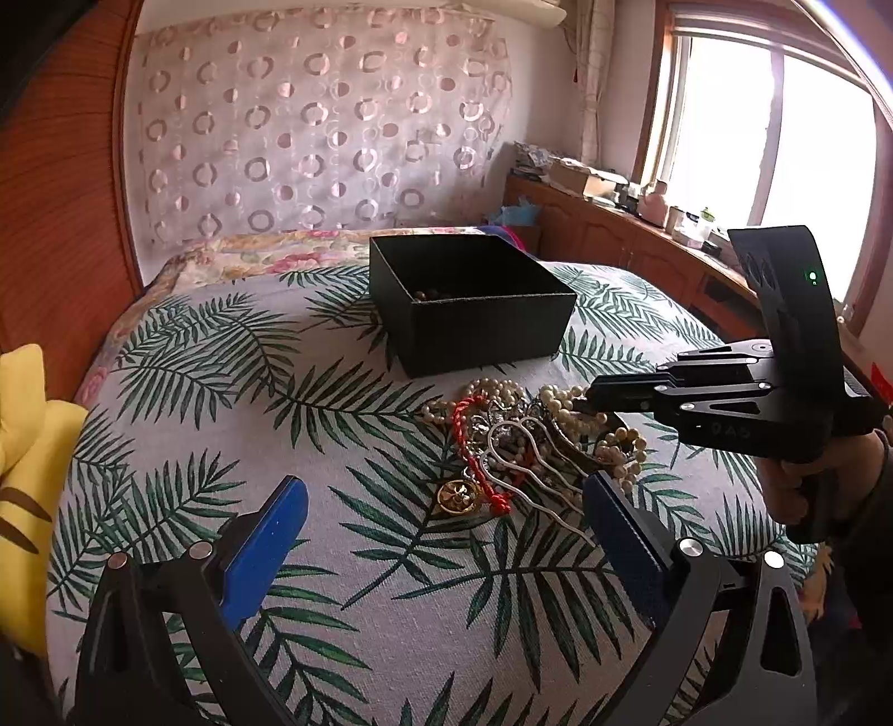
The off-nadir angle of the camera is 52°.
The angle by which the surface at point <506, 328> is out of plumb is 1°.
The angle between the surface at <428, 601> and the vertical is 90°.
